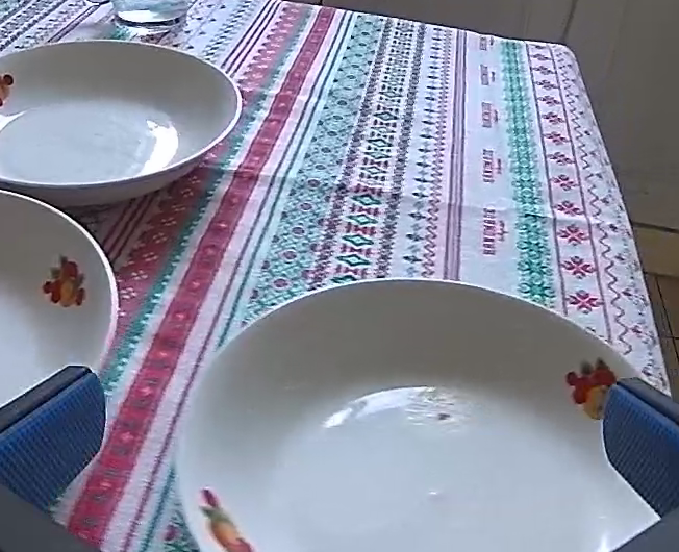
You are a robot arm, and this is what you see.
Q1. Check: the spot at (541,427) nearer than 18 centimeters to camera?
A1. nope

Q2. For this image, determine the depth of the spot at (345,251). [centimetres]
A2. The camera sees the spot at (345,251) at a depth of 38.6 centimeters.

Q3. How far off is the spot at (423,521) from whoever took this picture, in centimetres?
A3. The depth of the spot at (423,521) is 26.4 centimeters.

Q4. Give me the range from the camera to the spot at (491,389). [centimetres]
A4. The scene depth at the spot at (491,389) is 31.0 centimeters.

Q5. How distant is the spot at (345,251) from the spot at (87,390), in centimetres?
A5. Straight-line distance, the spot at (87,390) to the spot at (345,251): 26.9 centimeters.

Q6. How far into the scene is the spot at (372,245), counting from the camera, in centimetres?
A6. Seen from the camera, the spot at (372,245) lies at a depth of 39.3 centimeters.

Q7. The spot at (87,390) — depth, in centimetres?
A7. The distance from the camera to the spot at (87,390) is 12.3 centimeters.

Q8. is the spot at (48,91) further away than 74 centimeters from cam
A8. nope

